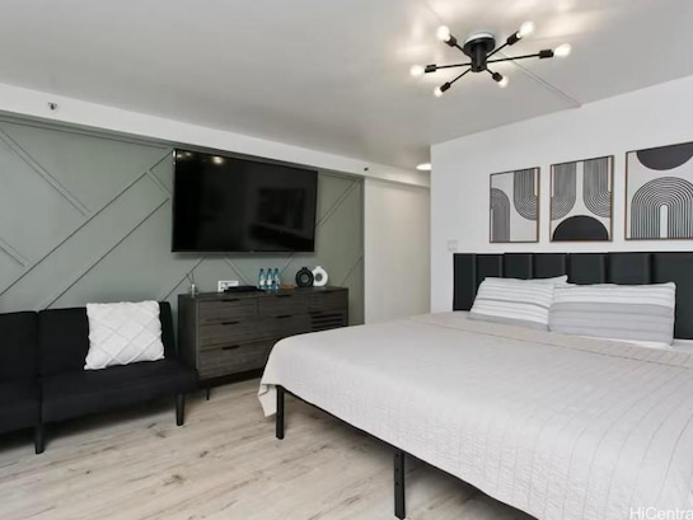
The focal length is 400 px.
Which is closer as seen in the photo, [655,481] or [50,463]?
[655,481]

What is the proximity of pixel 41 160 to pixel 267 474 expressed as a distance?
8.64 feet

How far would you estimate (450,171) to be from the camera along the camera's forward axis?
4.00m

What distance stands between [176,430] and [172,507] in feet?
2.70

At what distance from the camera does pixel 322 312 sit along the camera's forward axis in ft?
12.6

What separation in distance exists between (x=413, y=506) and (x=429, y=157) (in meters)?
3.61

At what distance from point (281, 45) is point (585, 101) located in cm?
222

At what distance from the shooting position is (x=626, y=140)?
2582 mm

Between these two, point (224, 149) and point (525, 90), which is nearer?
point (525, 90)

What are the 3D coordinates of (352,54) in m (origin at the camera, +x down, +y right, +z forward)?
(-1.17, 0.03, 2.29)

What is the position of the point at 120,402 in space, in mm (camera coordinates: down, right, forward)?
(871, -1387, 2392)

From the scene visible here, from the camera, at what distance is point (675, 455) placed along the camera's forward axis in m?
1.14

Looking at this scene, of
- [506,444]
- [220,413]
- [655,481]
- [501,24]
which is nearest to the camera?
[655,481]

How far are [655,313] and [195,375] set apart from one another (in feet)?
9.14

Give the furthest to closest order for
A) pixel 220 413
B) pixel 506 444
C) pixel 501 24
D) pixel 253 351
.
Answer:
1. pixel 253 351
2. pixel 220 413
3. pixel 501 24
4. pixel 506 444

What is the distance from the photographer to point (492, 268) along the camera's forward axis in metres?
3.60

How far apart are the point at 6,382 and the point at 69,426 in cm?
48

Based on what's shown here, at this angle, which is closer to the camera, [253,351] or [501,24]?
[501,24]

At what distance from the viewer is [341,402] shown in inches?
78.5

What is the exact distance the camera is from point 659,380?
5.46ft

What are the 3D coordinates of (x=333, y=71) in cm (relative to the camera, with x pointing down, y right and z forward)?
(-116, -8, 250)

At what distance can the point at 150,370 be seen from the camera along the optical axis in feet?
8.60

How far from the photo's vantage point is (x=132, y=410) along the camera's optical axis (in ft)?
9.31
